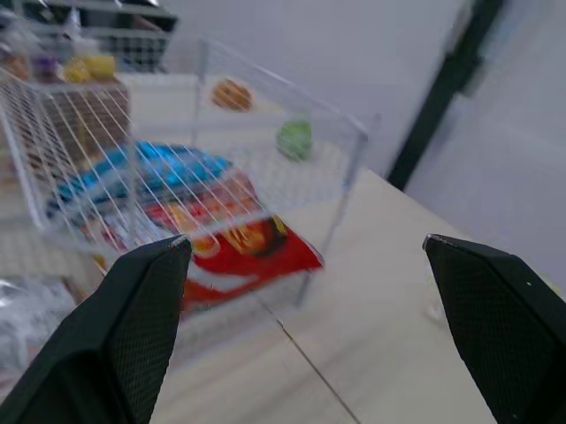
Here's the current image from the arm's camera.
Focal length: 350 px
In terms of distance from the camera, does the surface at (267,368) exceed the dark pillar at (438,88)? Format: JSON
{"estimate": false}

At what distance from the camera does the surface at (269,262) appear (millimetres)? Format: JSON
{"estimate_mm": 326}

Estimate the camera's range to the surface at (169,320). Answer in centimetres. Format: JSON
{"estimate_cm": 8.2}

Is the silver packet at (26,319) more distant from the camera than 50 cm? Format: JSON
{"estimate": false}

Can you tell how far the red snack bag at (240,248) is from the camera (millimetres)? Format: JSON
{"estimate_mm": 304}

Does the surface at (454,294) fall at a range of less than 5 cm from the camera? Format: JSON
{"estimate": false}

